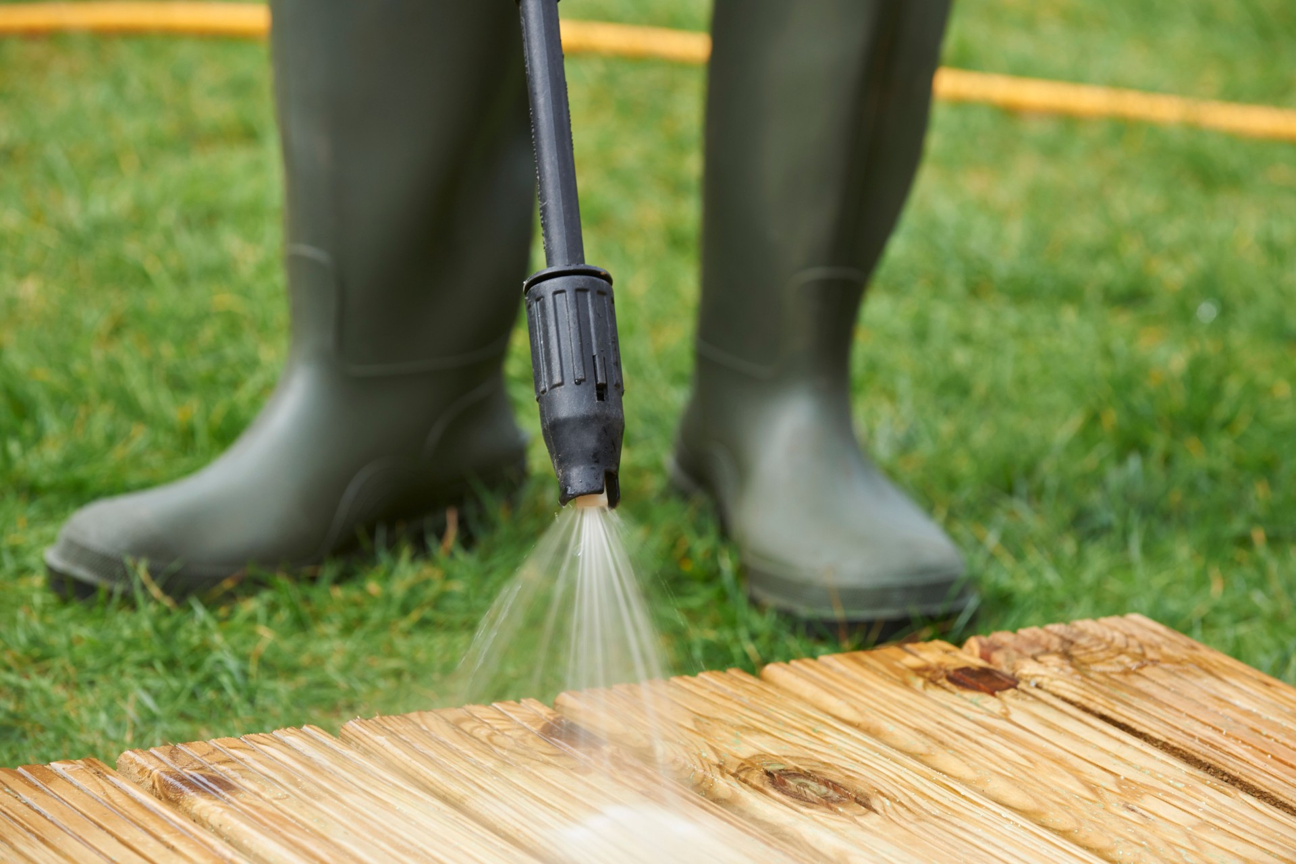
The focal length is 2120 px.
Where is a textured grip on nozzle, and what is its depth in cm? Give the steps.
Position in the image: (577, 376)
Edge pixels: (567, 267), (590, 493)
Apparent size = √((590 - 567)² + (493 - 267)²) = 227 px
Physical size ≈ 9.4 cm
Distance = focal length × physical size / apparent size = 2120 × 9.4 / 227 = 87.8 cm
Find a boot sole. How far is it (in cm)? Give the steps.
Position in the image: (194, 584)
Edge pixels: (50, 588), (525, 476)
Apparent size = √((525 - 50)² + (588 - 476)²) = 488 px
Physical size ≈ 28.3 cm
Distance = focal length × physical size / apparent size = 2120 × 28.3 / 488 = 122.9 cm
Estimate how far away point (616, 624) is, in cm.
110.4
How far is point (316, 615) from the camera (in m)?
1.252
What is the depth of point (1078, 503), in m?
1.461
